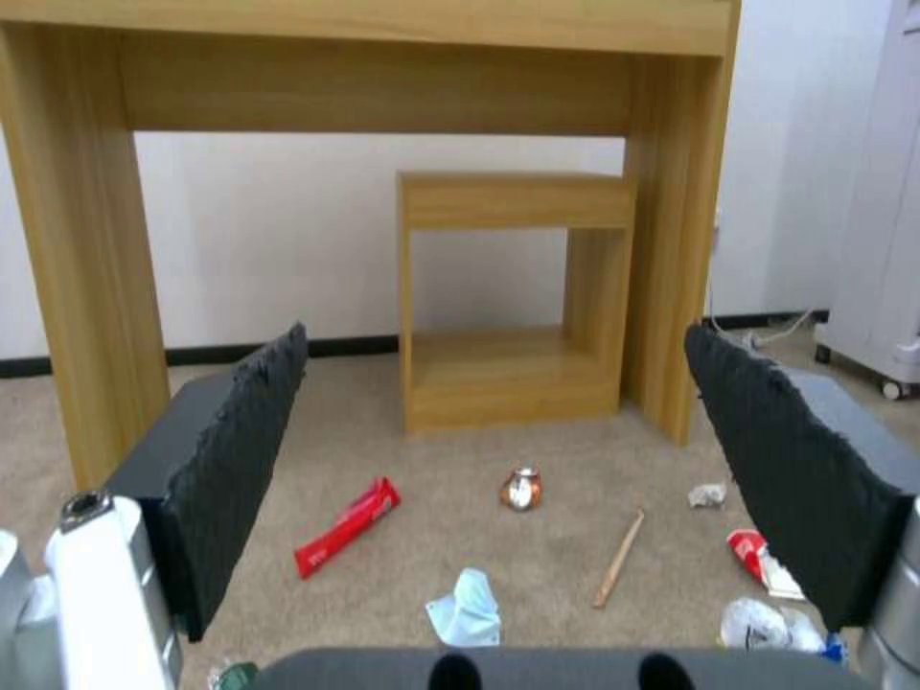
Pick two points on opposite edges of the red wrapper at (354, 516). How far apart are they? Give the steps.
Real size ≈ 21.5 cm
Edges: (297, 563), (393, 486)
Apparent size = √((393 - 297)² + (563 - 486)²) = 123 px
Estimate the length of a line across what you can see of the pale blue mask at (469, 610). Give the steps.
Real size ≈ 10.0 cm
Edges: (432, 625), (495, 601)
Apparent size = √((495 - 432)² + (625 - 601)²) = 67 px
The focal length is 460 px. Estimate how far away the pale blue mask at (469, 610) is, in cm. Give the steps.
Distance = focal length × real size / apparent size = 460 × 10.0 / 67 = 68.7 cm
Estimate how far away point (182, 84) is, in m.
1.09
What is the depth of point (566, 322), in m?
1.54
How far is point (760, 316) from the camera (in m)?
1.86
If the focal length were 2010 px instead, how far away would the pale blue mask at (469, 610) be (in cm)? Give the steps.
Distance = focal length × real size / apparent size = 2010 × 10.0 / 67 = 300.0 cm
